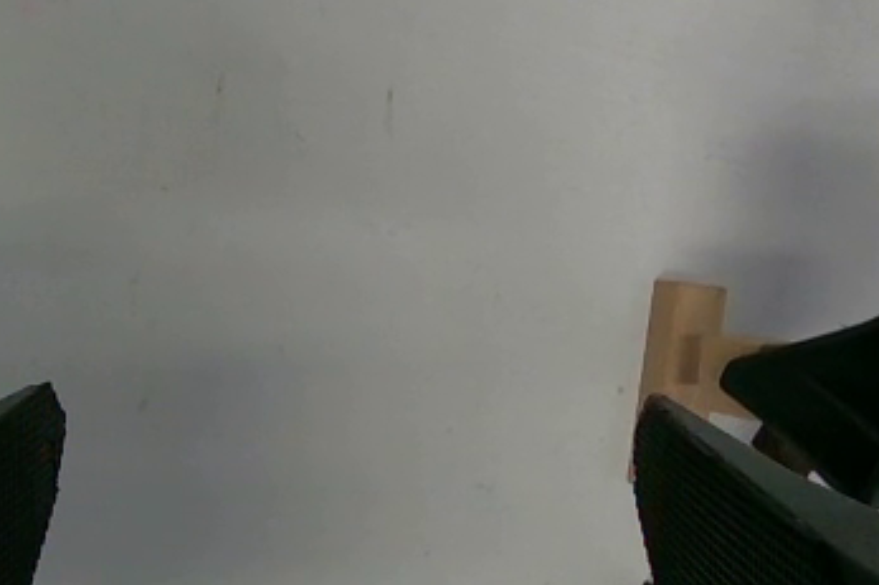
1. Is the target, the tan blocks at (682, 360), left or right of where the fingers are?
Right for the tan blocks at (682, 360).
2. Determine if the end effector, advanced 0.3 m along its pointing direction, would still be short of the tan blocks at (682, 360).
no
